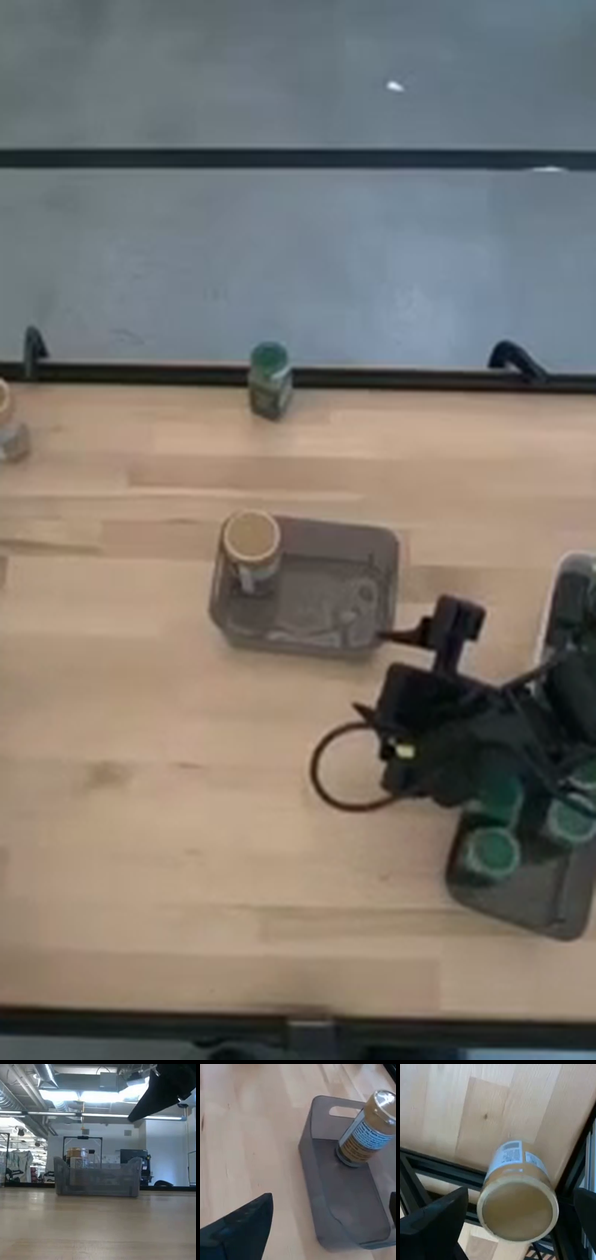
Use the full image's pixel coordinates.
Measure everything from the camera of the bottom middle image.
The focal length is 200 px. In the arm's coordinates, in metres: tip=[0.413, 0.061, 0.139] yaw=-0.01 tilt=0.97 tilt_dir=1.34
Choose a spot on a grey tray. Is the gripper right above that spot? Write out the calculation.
Grey tray: at (360, 1207)
Spot straight below the gripper: (281, 1252)
Offset right in the image ≈ 0.114 m
Offset up in the image ≈ 0.070 m
Image right, in the arm's axes = (cos(yaw), sin(yaw)) = (cos(-0.01), sin(-0.01)) = (1.000, -0.010)
Image up, in the arm's axes = (-sin(yaw), cos(yaw)) = (0.010, 1.000)
Move = offset right × image right + offset up × image up = 0.114 × (1.000, -0.010) + 0.070 × (0.010, 1.000) = (0.115, 0.069) m
Target = tip + move = (0.413, 0.061) + (0.115, 0.069) = (0.528, 0.130) m
Length of the move = √(0.115² + 0.069²) = 0.134 m
Lined up (within 0.02 m)? 0.134 ≥ 0.02, so no
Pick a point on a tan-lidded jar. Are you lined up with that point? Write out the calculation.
Tan-lidded jar: at (371, 1130)
Spot straight below the gripper: (281, 1252)
Offset right in the image ≈ 0.089 m
Offset up in the image ≈ 0.138 m
Image right, in the arm's axes = (cos(yaw), sin(yaw)) = (cos(-0.01), sin(-0.01)) = (1.000, -0.010)
Image up, in the arm's axes = (-sin(yaw), cos(yaw)) = (0.010, 1.000)
Move = offset right × image right + offset up × image up = 0.089 × (1.000, -0.010) + 0.138 × (0.010, 1.000) = (0.090, 0.137) m
Target = tip + move = (0.413, 0.061) + (0.090, 0.137) = (0.503, 0.198) m
Length of the move = √(0.090² + 0.137²) = 0.164 m
Lined up (within 0.02 m)? 0.164 ≥ 0.02, so no
